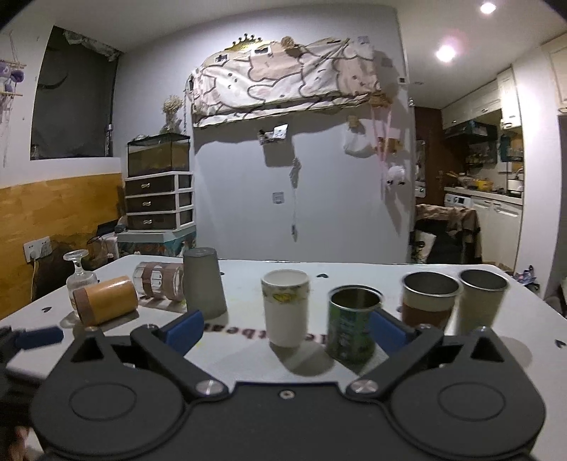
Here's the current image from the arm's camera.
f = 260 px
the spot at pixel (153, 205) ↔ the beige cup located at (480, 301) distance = 1294 mm.
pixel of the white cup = (285, 307)
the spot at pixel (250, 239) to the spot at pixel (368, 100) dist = 892 mm.
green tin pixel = (352, 325)
